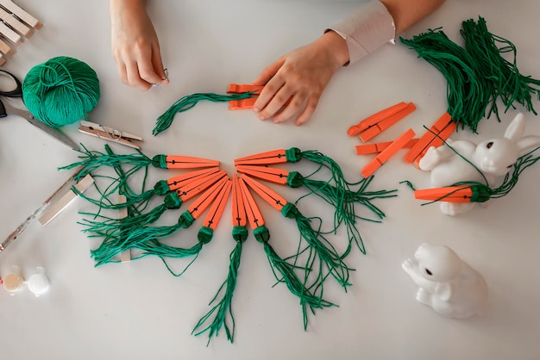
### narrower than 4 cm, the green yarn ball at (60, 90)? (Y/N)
N

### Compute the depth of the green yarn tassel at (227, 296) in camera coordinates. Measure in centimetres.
approximately 65.3 cm

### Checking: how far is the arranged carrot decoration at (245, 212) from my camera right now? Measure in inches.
approximately 26.7 in

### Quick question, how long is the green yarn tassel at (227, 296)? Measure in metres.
approximately 0.121 m

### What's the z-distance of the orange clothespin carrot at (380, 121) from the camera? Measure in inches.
approximately 27.6 in

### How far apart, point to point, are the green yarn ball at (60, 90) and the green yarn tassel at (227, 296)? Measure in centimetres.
approximately 26.1 cm

